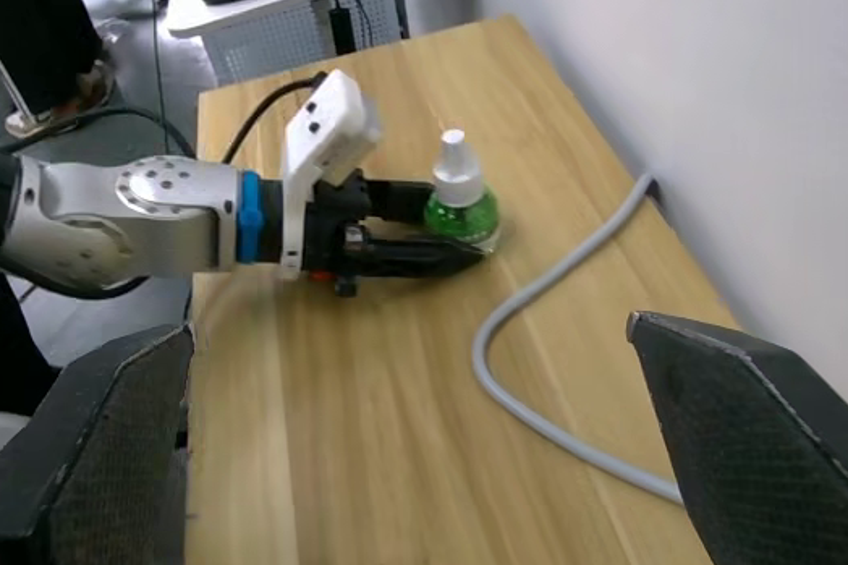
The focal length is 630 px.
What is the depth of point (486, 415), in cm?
33.9
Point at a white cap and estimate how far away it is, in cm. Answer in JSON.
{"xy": [455, 174], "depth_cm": 37.6}
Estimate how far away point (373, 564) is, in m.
0.299
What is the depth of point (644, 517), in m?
0.289
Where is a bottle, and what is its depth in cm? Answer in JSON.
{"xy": [463, 206], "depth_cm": 38.9}
